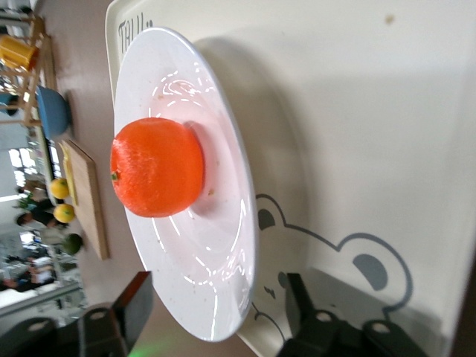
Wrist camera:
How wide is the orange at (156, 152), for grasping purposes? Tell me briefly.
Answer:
Roughly 6 cm.
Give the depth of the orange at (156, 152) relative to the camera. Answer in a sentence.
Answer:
I'd say 19 cm.
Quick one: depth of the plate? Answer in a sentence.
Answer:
The depth is 24 cm.
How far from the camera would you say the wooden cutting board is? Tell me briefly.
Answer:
68 cm or so.
